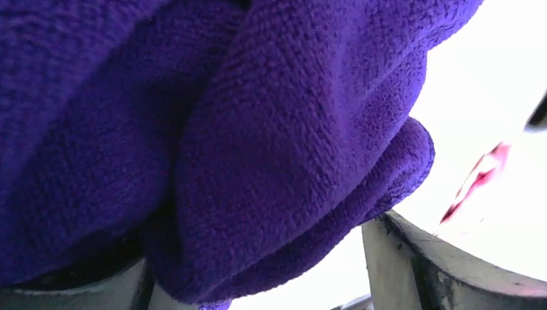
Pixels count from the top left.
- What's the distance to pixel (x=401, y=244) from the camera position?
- About 9.8 cm.
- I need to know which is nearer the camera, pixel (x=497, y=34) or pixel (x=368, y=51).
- It's pixel (x=368, y=51).
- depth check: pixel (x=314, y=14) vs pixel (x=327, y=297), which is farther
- Pixel (x=327, y=297) is the farther one.
